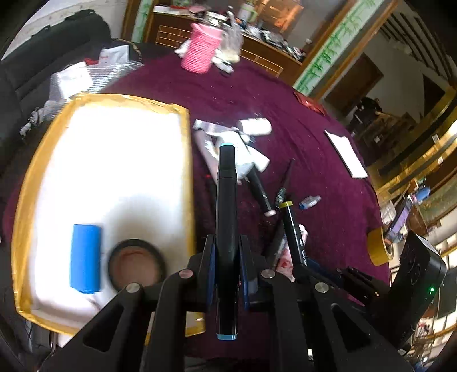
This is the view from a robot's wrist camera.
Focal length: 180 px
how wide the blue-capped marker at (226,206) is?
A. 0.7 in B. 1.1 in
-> A
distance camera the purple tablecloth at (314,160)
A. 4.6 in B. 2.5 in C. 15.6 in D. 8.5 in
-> C
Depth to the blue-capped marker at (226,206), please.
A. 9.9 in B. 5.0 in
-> B
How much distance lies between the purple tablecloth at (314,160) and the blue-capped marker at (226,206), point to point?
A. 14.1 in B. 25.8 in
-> A
